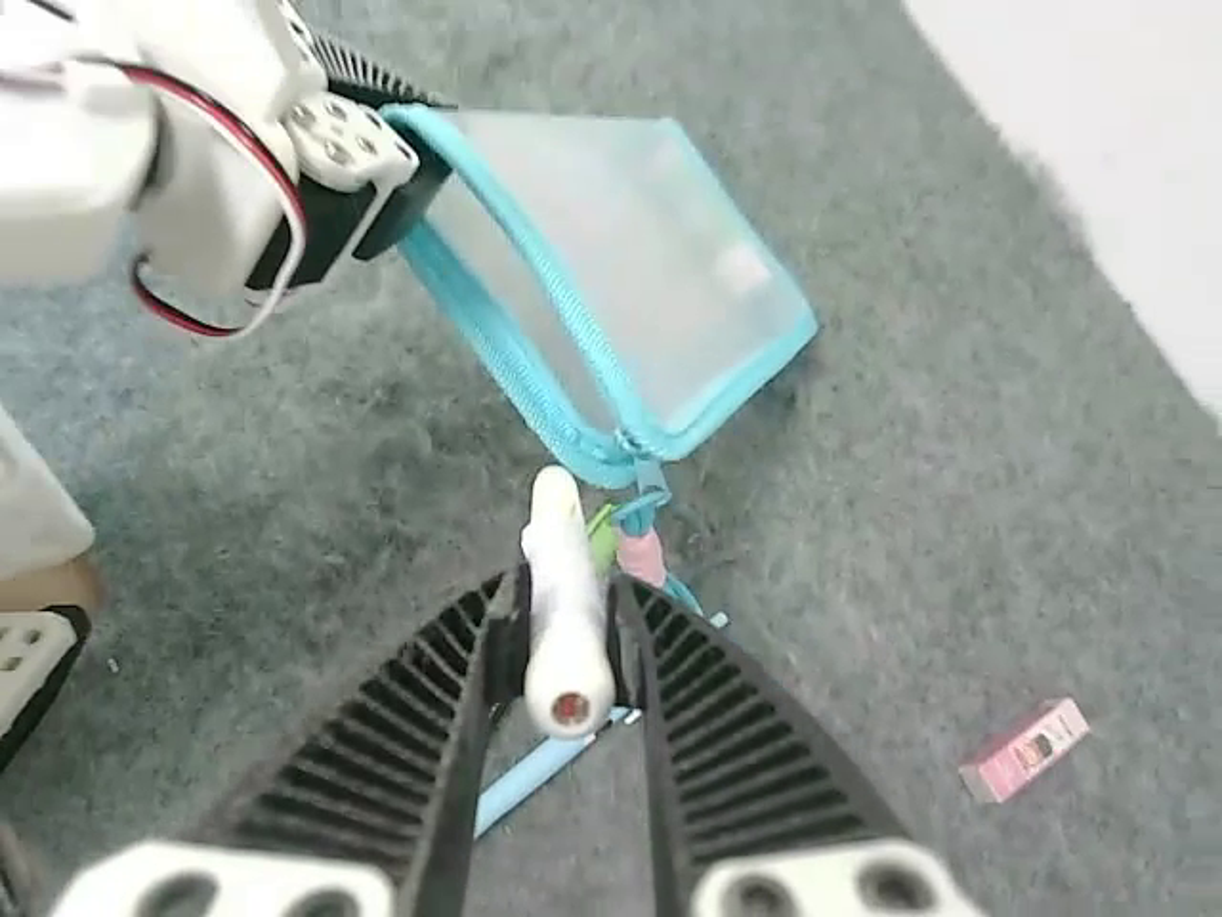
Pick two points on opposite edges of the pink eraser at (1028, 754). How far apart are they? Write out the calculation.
True span ≈ 2.0 cm
Opposite edges: (1014, 734), (1041, 771)
Span in pixels = √((1041 − 1014)² + (771 − 734)²) = 46 px
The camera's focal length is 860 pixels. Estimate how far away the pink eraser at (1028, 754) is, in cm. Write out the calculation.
Depth = focal length × true span / span in pixels = 860 × 2.0 / 46 = 37.4 cm
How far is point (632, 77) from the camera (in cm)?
43.3
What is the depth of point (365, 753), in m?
0.091
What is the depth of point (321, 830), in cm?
8.0
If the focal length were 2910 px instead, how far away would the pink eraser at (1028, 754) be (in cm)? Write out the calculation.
Depth = focal length × true span / span in pixels = 2910 × 2.0 / 46 = 126.5 cm
